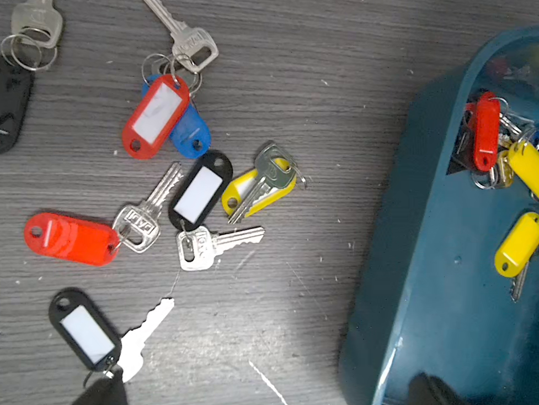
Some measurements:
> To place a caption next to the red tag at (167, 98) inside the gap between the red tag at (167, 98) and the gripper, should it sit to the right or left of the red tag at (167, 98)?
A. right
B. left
A
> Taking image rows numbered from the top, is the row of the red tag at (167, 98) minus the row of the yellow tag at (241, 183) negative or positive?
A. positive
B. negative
B
